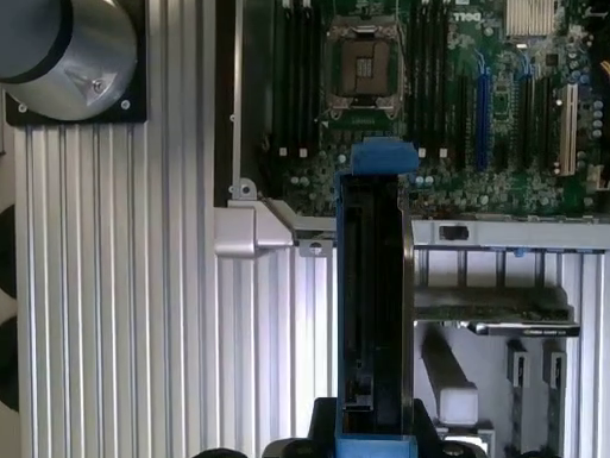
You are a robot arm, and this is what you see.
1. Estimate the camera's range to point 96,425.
530 mm
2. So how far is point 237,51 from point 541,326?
327 mm
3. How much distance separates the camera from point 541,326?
384 mm
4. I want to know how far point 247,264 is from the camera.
497 mm
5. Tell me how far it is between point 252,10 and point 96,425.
465 mm
